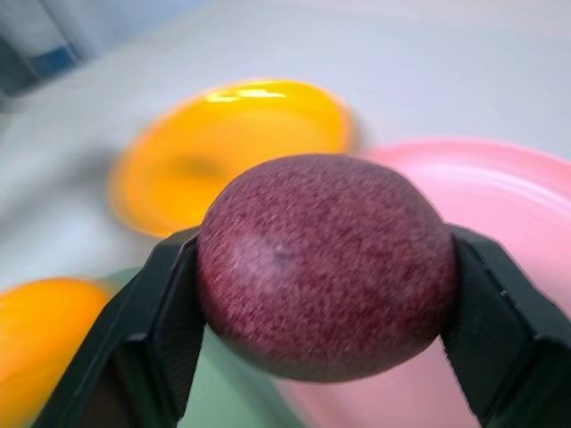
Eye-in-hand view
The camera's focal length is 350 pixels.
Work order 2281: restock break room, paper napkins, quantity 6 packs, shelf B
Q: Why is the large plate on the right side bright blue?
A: It's actually pink.
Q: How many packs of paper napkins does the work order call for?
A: 6 packs
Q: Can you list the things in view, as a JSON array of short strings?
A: ["dark red speckled round fruit", "black gripper fingers", "yellow-orange plate", "pink plate", "green plate-like object", "orange rounded object", "pale tabletop"]
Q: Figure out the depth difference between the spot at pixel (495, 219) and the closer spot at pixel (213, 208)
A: ~10.9 cm
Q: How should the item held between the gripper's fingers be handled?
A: Hold it gently but securely, since it looks like a fruit that could bruise or roll away if dropped.
